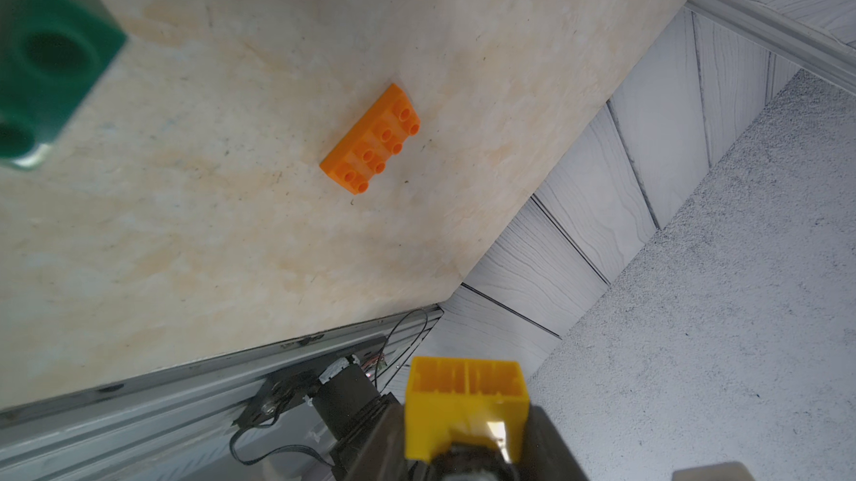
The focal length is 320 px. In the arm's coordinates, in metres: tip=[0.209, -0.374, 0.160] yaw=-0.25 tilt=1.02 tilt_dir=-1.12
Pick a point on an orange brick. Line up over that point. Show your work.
Orange brick: pixel (375, 139)
Going straight down, the gripper lands at: (207, 128)
Gap right in the image ≈ 0.062 m
Gap up in the image ≈ -0.053 m
Image right, in the arm's axes = (cos(yaw), sin(yaw)) = (cos(-0.25), sin(-0.25)) = (0.969, -0.247)
Image up, in the arm's axes = (-sin(yaw), cos(yaw)) = (0.247, 0.969)
Move = gap right × image right + gap up × image up = 0.062 × (0.969, -0.247) + (-0.053) × (0.247, 0.969) = (0.047, -0.067) m
Goal = tip + move = (0.209, -0.374) + (0.047, -0.067) = (0.256, -0.441) m
Distance to move = √(0.047² + (-0.067)²) = 0.082 m
Lined up before the move (within 0.02 m)? 0.082 ≥ 0.02, so no
